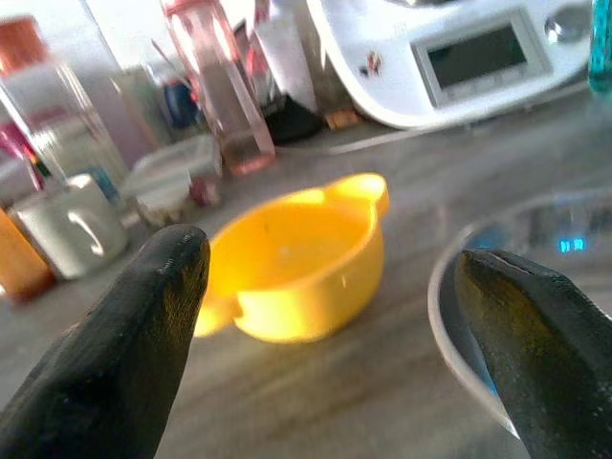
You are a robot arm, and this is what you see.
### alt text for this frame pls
A yellow bowl on a dark countertop, seen between two dark gripper fingers.

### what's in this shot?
A wrist-camera view of a cluttered counter with a yellow two-handled bowl, a shiny metal dish, a silver-grey mug, bottles and containers, and a white device with a small display at the back.

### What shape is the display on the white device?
It's rectangular.

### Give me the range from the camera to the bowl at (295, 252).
10.4 inches

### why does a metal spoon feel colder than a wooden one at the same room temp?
Metal conducts heat away from your hand much faster than wood does.

